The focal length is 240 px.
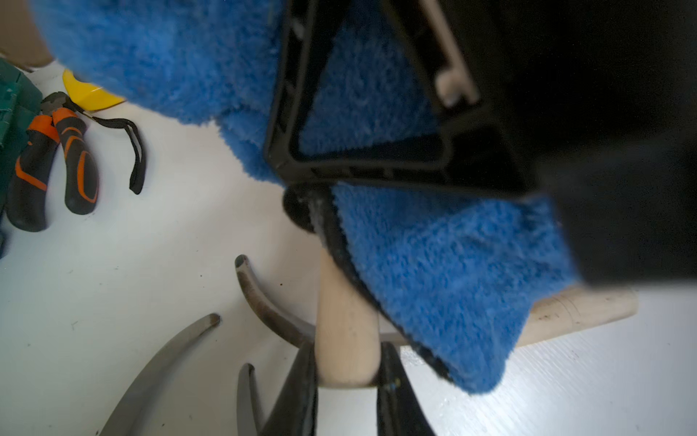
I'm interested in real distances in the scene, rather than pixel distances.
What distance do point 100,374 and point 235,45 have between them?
22.1 centimetres

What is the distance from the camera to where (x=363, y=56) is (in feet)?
0.199

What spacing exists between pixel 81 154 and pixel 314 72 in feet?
0.905

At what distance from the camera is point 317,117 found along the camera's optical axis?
0.073m

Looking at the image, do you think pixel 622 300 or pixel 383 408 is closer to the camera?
pixel 383 408

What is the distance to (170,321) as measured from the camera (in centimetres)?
17.7

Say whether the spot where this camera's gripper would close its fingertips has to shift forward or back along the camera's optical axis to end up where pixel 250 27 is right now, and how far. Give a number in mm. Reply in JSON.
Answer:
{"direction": "back", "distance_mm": 34}

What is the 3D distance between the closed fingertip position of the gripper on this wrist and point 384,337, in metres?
0.084

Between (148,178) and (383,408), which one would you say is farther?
(148,178)

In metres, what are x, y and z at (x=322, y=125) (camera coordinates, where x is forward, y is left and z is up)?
(0.074, 0.008, 0.026)

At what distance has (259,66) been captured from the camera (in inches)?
2.66

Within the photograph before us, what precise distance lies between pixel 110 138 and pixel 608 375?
459mm

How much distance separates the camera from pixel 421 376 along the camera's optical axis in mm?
163

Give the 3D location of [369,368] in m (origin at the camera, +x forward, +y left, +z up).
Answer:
(0.077, -0.007, -0.045)

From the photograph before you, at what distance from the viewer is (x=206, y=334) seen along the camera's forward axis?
17.3 centimetres

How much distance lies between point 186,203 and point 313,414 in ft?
0.662

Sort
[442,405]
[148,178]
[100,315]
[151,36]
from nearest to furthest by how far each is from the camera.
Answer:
[151,36], [442,405], [100,315], [148,178]

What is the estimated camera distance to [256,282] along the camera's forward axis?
0.187 m

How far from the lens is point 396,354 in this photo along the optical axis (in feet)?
0.278

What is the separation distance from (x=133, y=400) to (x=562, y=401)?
27.8 centimetres

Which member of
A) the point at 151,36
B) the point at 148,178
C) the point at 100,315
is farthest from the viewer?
the point at 148,178

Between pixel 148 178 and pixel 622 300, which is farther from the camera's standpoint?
pixel 148 178

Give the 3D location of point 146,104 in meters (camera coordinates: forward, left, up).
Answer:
(0.069, 0.057, 0.030)

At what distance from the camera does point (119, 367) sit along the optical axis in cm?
16.5

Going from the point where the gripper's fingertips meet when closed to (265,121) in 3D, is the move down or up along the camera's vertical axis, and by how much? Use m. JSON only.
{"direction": "up", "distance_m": 0.080}

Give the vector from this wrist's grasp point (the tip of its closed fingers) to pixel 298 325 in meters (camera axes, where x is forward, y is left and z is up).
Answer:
(0.079, 0.035, -0.022)
